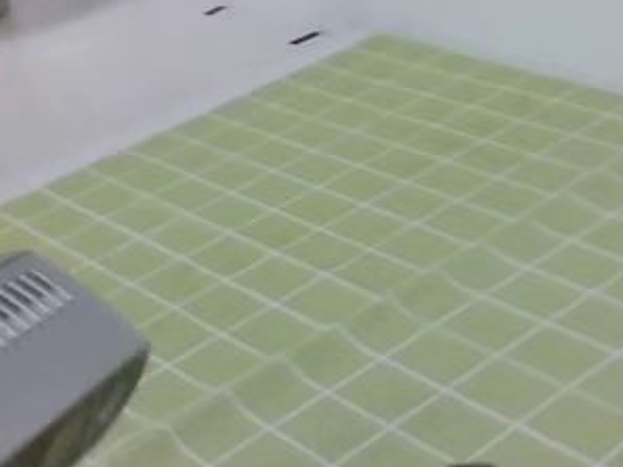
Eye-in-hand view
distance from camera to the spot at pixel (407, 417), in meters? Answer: 0.626 m.
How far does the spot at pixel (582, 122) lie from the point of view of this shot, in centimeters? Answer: 91.2 cm.
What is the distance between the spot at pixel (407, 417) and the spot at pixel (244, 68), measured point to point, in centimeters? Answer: 57.6 cm.
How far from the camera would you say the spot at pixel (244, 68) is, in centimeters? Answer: 113.9 cm.
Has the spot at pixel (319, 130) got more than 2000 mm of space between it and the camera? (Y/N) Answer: N.
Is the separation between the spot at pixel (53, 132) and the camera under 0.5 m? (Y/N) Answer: N.
